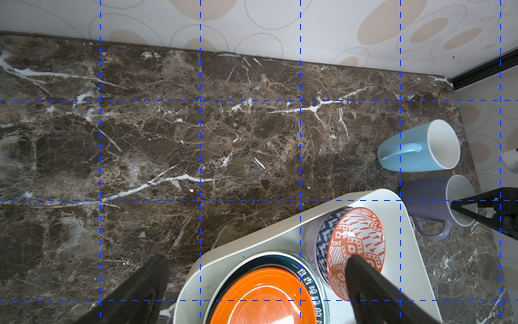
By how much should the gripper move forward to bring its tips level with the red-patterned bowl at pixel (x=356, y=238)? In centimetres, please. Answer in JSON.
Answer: {"answer_cm": 15.0}
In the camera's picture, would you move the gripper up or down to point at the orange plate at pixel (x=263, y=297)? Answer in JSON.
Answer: {"answer": "down"}
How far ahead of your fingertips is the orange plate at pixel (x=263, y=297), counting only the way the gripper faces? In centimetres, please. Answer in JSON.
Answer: {"answer_cm": 8.1}
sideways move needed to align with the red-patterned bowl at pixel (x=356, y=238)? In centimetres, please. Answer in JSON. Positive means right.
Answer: {"right_cm": 16.6}
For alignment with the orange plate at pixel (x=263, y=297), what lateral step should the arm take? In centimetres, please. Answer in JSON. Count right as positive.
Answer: {"right_cm": 1.1}
